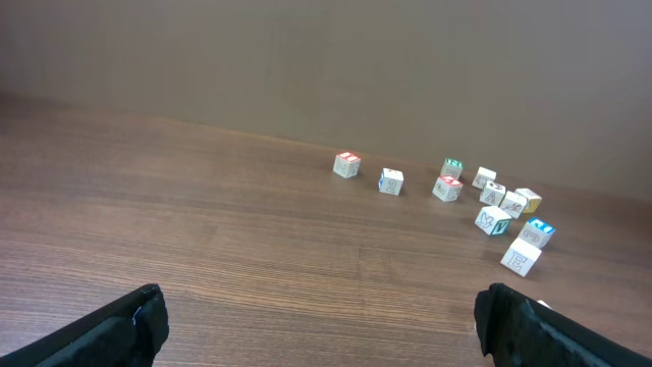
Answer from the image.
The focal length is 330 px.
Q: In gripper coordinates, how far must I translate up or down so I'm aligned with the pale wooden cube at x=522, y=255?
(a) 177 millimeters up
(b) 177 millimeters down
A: b
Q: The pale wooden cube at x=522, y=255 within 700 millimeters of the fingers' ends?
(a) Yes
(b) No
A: a
